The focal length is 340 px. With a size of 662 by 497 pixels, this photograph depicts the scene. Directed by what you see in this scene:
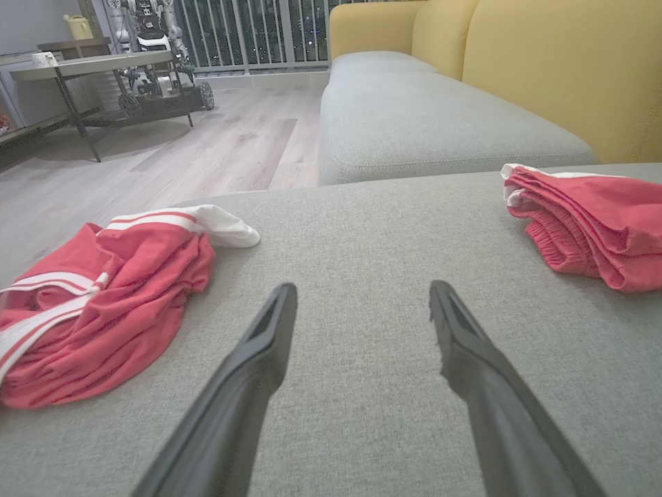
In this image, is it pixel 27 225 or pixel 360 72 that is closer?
pixel 27 225

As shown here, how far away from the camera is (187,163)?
176.0cm

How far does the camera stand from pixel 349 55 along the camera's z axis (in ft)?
8.21

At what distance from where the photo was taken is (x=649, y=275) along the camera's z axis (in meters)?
0.20

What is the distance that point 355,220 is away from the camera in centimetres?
35.8

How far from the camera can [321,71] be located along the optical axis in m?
3.64

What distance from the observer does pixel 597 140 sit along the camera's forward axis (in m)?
0.68

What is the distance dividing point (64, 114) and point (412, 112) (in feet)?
8.22

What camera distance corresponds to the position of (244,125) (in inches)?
93.01

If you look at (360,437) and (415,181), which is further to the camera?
(415,181)

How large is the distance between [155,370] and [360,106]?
85.0cm

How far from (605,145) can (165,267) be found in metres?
0.84

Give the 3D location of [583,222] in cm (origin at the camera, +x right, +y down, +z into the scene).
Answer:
(18.6, -2.0, 23.2)

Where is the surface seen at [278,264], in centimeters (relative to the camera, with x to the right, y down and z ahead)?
(-4.6, 1.4, 30.6)

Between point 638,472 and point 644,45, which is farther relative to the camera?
point 644,45

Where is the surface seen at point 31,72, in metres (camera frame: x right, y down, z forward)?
(-1.450, -0.851, 1.709)

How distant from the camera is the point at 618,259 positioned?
21.1 centimetres

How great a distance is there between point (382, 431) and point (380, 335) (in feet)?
0.21

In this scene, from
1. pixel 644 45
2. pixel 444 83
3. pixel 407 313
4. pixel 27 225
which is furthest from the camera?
pixel 27 225

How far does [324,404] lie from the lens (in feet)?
0.63

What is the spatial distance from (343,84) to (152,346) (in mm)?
1278

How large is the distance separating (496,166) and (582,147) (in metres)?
0.21

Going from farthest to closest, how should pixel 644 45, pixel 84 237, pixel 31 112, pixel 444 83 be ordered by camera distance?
pixel 31 112, pixel 444 83, pixel 644 45, pixel 84 237
